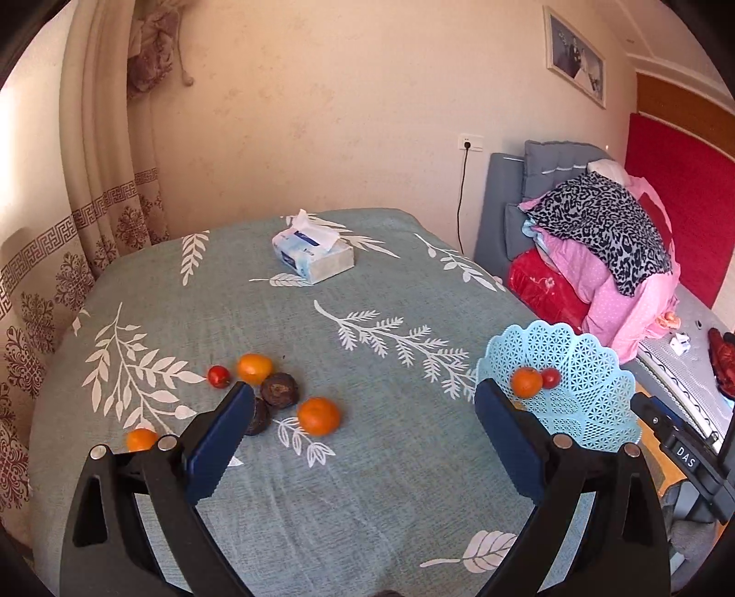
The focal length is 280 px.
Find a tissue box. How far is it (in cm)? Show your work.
Position in the image: (297, 249)
Opposite edges: (307, 281), (315, 240)
Size in pixels = √((315 - 307)² + (281 - 240)²) = 42 px
Actual size ≈ 7.0 cm
Distance = focal length · actual size / size in pixels = 280 · 7.0 / 42 = 46.7 cm
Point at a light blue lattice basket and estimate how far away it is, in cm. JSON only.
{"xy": [588, 407], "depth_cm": 25.0}
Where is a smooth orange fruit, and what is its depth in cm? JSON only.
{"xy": [317, 415], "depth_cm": 24.4}
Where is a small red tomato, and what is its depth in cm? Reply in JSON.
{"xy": [218, 376], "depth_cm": 28.1}
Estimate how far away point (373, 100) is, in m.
1.055
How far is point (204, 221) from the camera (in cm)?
109.2
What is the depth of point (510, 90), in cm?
119.6
